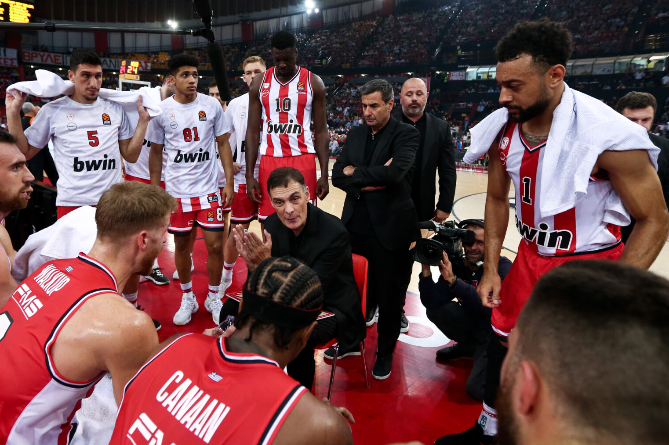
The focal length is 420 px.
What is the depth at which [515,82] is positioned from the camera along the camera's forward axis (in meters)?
1.86

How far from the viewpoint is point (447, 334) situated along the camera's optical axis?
3329mm

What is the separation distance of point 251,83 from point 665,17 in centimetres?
2424

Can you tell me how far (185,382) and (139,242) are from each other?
2.54ft

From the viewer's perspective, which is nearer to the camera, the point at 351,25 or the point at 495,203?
the point at 495,203

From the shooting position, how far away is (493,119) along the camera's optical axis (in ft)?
7.05

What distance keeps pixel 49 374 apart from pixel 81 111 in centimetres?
275

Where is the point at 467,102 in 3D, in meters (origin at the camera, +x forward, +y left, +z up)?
(25.24, -7.73, 7.09)

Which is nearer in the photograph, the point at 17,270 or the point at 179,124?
the point at 17,270

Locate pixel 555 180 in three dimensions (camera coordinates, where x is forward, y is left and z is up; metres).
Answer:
(1.89, -0.93, 0.19)

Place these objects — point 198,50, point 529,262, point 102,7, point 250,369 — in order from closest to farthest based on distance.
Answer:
point 250,369 < point 529,262 < point 102,7 < point 198,50

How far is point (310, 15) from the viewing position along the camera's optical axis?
1064 inches

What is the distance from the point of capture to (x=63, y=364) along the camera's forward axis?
1278 mm

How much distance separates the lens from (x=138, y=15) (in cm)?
2513

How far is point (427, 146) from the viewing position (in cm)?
367

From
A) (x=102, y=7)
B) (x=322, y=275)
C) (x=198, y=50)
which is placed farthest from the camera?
(x=198, y=50)

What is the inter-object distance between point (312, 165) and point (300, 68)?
0.87 meters

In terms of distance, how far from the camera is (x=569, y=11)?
22.4m

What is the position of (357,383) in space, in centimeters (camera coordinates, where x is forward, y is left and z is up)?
(311, -15, -115)

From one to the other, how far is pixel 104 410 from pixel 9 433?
0.76m

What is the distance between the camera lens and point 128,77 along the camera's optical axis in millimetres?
10591

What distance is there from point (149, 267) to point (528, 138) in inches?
72.0

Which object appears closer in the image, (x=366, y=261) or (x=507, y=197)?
(x=507, y=197)
